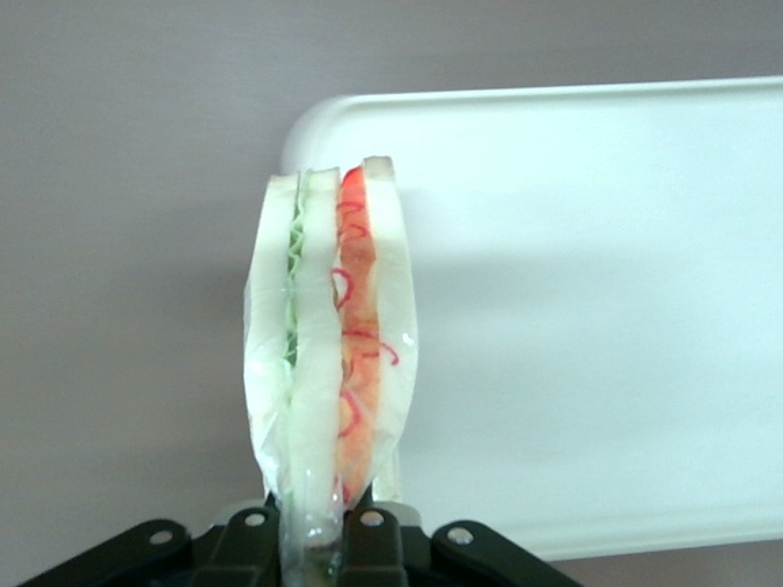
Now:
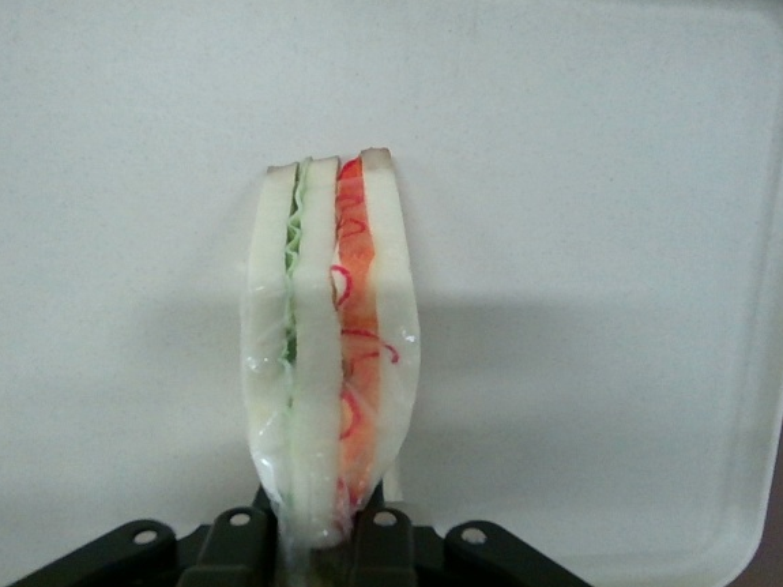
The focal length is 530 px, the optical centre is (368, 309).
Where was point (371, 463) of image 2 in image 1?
moved
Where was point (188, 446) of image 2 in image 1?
[531, 429]
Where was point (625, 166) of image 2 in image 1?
out of view
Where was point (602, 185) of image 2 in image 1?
out of view
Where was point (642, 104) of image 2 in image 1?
out of view
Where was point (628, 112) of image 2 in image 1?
out of view
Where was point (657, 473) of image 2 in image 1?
out of view
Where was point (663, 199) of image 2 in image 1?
out of view
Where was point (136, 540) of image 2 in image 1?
on the gripper
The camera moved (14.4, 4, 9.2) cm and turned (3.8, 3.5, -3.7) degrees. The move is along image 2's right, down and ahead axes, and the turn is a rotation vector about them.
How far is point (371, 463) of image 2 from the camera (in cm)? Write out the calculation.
Same point in image 1: it moved, so can't triangulate
Depth ≈ 12.0 cm
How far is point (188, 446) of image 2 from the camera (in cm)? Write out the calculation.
Same point in image 1: (531, 429)
Lens distortion: small
Corrected for the turn = (531, 429) rotated by (-3.8, -3.5, 3.7) degrees = (490, 474)
Disparity in x = 490 - 188 = 302 px
Pixels from centre = 490 - 368 = 122 px
Depth = (focal length * move right - pixels from centre * move ahead) / disparity = (530 * 14.4 - 122 * 9.2) / 302 = (7632 - 1122.4) / 302 = 6509.6 / 302 = 21.6 cm
